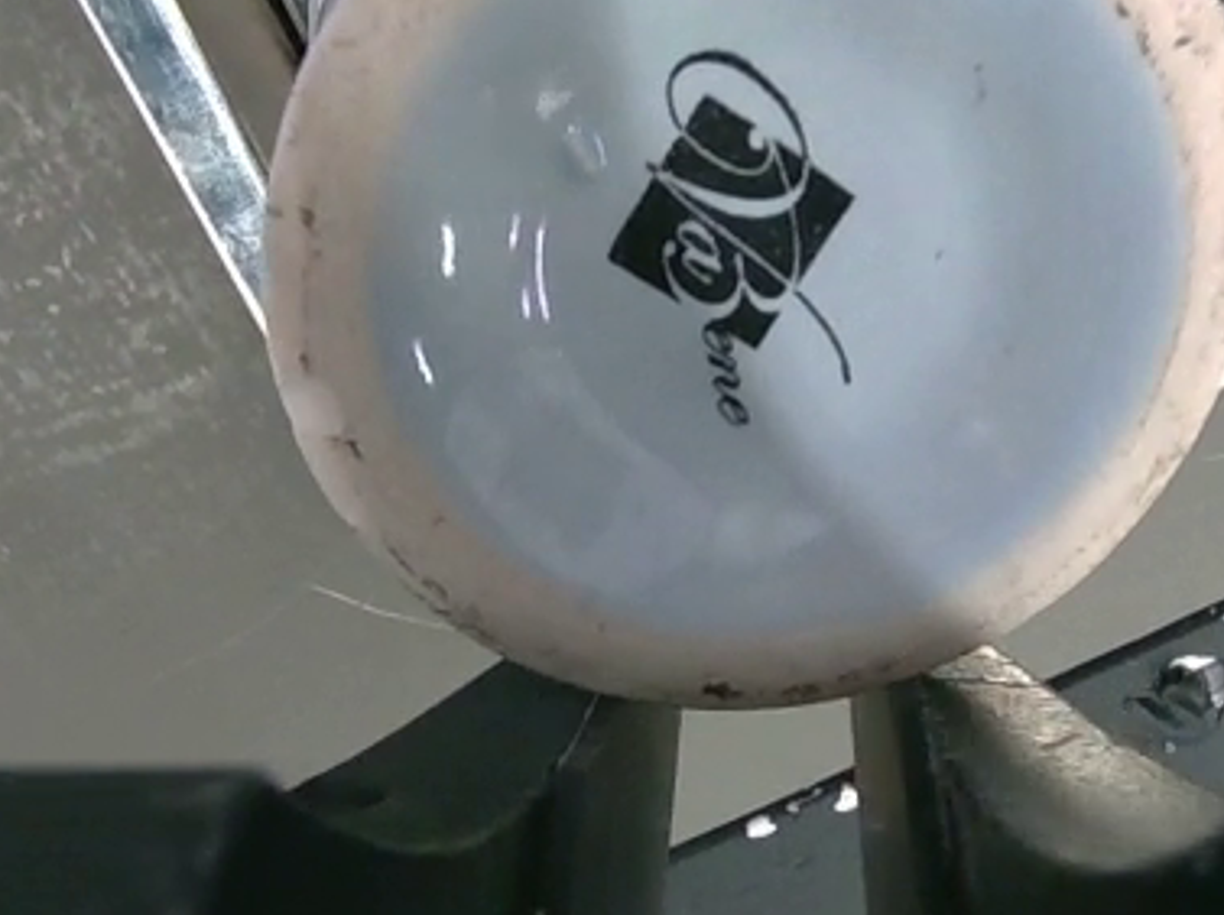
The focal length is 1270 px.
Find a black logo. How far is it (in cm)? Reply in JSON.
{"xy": [725, 231], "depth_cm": 8.0}
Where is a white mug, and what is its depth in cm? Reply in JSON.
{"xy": [771, 176], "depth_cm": 7.9}
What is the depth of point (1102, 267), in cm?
8.3
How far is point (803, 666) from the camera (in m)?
0.09
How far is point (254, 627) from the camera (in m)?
0.20
